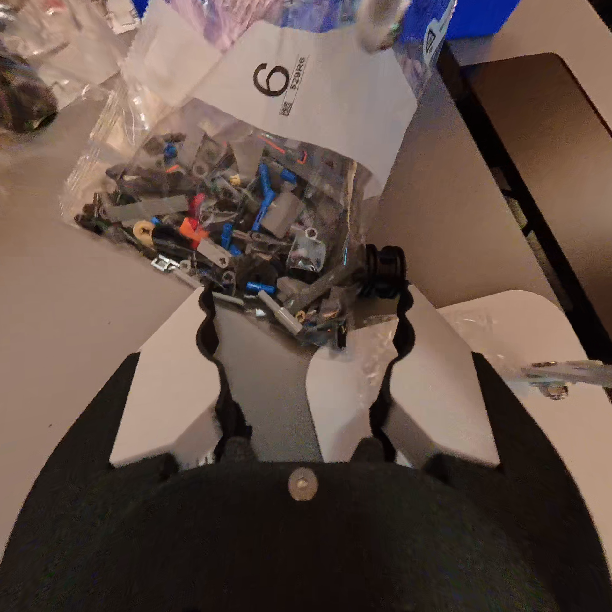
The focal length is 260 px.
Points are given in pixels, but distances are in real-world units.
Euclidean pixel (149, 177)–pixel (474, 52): 28 cm
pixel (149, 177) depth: 15 cm
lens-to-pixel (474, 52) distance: 22 cm
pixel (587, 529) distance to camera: 5 cm
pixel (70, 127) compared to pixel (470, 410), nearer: Pixel (470, 410)
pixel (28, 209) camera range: 16 cm
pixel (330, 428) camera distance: 14 cm
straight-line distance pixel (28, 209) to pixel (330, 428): 23 cm
